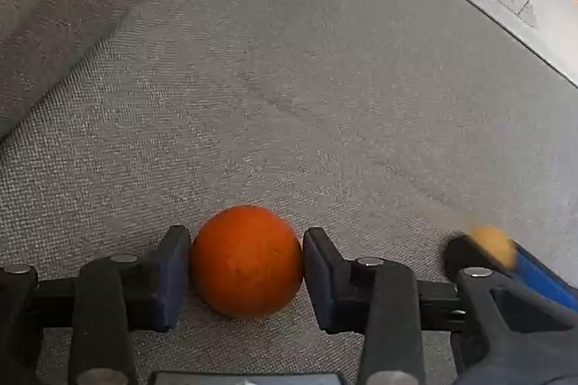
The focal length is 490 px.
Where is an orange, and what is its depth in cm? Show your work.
Location: (247, 262)
Opposite edges: (232, 207), (259, 316)
Size in the image = √((259 - 232)² + (316 - 207)²) = 112 px
Real size ≈ 3.3 cm
Distance from the camera = focal length · real size / size in the image = 490 · 3.3 / 112 = 14.4 cm
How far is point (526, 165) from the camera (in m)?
0.298
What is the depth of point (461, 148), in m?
0.277
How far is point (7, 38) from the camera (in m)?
0.107
